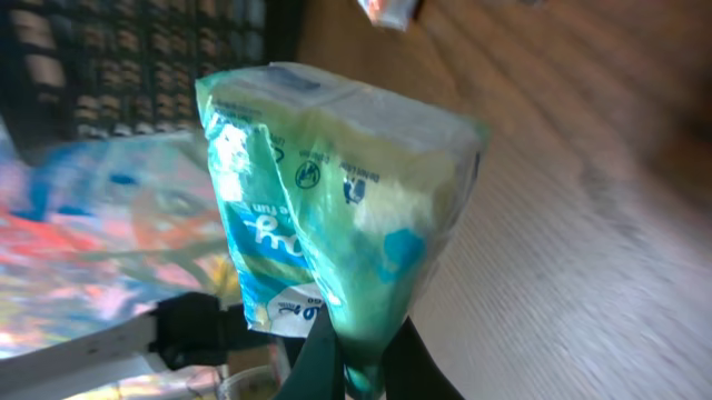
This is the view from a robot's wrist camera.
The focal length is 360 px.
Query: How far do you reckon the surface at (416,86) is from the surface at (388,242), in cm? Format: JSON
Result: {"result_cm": 17.2}
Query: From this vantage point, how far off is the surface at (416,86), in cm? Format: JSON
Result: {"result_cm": 21.8}
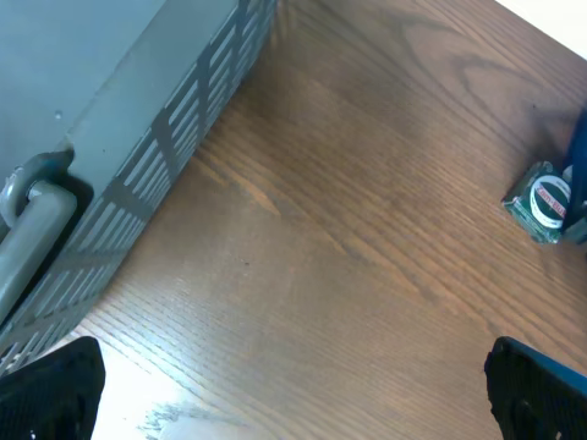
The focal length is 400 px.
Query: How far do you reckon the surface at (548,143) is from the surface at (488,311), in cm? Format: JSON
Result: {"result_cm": 20.6}
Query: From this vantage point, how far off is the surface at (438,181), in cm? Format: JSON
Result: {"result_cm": 42.2}
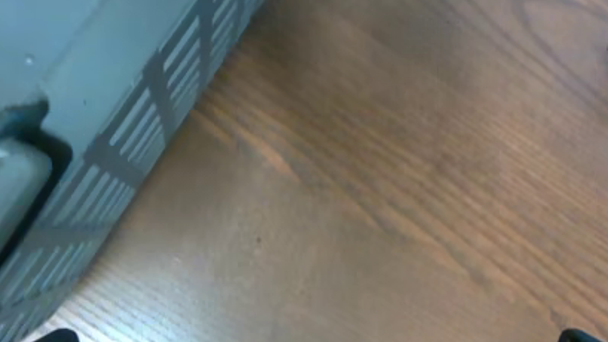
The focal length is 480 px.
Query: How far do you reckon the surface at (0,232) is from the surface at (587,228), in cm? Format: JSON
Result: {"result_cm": 44.1}
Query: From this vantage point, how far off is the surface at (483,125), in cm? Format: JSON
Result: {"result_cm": 42.1}
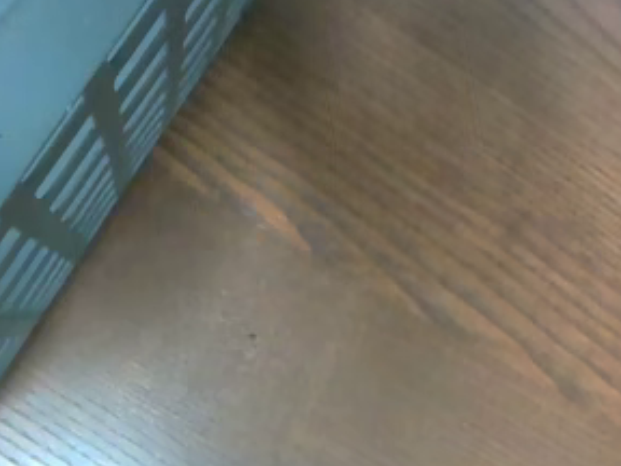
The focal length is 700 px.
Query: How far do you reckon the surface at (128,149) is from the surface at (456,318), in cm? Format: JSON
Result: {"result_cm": 21.2}
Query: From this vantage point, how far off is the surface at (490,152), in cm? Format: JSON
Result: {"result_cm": 41.3}
